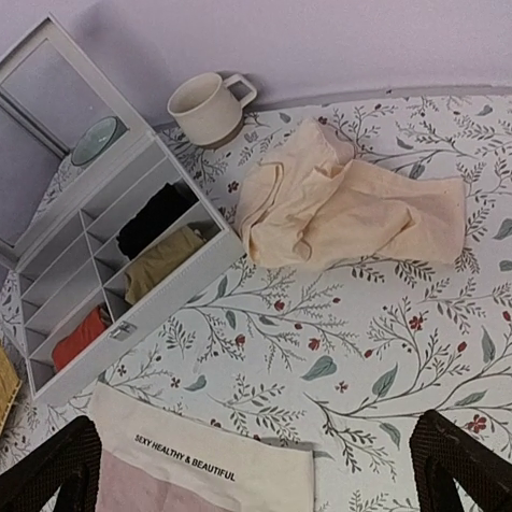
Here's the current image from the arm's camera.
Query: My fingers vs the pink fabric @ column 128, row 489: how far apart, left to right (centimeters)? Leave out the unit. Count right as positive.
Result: -13.7
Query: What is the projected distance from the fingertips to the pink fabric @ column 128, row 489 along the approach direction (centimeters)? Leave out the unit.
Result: 12.8
